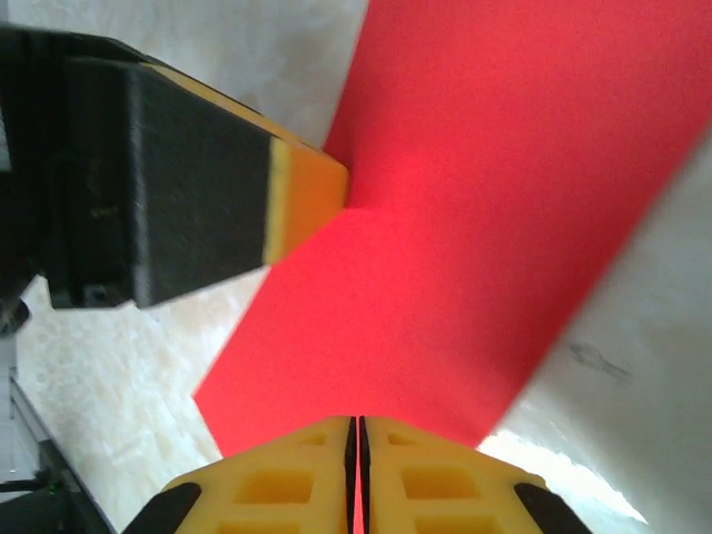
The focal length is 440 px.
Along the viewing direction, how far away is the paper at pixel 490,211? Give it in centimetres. About 11.2cm
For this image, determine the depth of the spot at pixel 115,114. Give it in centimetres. About 9.9cm
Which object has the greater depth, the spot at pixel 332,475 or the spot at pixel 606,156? The spot at pixel 606,156
